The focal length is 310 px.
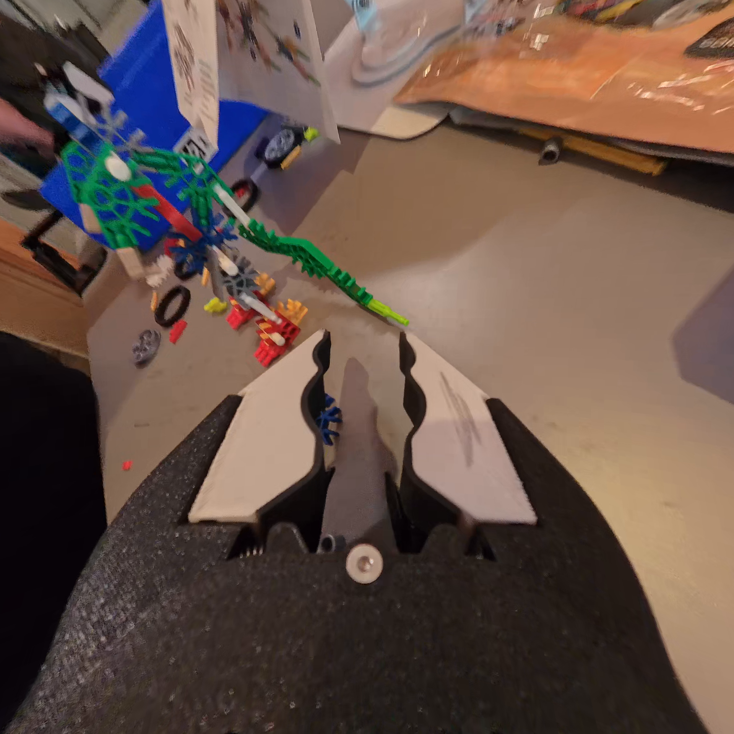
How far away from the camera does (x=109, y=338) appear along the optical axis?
0.358 m

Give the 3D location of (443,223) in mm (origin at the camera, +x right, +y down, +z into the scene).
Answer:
(47, -89, 192)

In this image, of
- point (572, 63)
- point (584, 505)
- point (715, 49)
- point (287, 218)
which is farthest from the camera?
point (287, 218)

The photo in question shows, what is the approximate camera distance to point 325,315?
0.695 ft

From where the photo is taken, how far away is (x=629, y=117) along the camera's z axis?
0.442ft

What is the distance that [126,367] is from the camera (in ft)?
1.036

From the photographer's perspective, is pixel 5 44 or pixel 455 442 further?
pixel 5 44

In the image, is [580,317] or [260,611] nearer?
[260,611]

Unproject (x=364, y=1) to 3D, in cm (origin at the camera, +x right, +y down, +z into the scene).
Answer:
(-0.2, -35.3, 29.7)

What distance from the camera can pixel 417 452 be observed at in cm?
7.6

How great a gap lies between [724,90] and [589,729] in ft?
0.681

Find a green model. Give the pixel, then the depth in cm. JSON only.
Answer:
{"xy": [159, 198], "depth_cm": 13.4}

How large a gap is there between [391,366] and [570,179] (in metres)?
0.136

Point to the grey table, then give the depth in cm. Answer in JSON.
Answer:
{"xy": [556, 317], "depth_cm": 14.2}

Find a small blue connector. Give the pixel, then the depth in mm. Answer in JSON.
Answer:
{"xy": [328, 420], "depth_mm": 174}

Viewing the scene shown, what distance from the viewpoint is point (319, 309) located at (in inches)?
8.52

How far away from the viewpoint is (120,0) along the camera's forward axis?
431.0cm

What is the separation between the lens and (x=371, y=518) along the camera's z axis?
15.0 cm

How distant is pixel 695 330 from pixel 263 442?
160 millimetres

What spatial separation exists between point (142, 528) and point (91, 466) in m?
0.293
